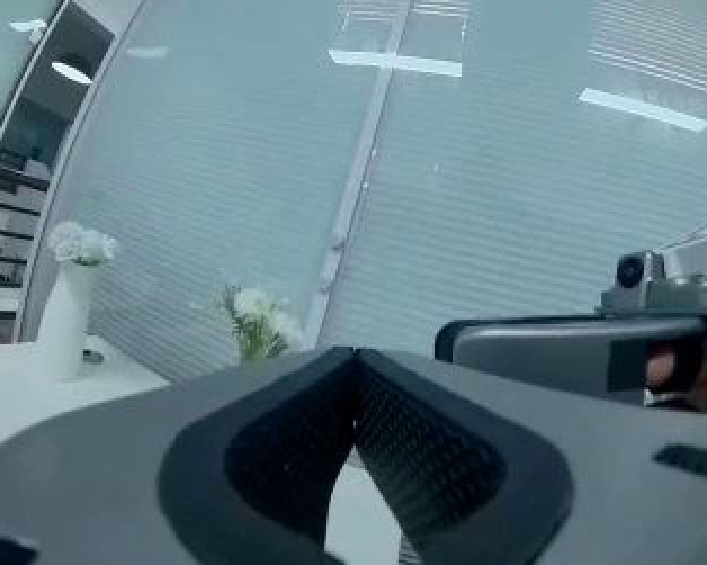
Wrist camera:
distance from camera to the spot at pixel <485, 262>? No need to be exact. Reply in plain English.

From the viewpoint of this photo, the spot at pixel <485, 262> is 0.69 meters away.

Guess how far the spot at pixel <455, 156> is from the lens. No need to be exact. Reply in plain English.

By my estimate, the spot at pixel <455, 156> is 0.70 meters from the camera.

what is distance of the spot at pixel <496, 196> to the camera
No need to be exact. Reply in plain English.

The camera is separated from the spot at pixel <496, 196> by 0.68 meters.

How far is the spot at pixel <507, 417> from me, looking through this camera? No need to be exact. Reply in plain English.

The spot at pixel <507, 417> lies at roughly 0.07 meters from the camera.

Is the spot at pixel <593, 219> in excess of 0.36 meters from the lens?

yes

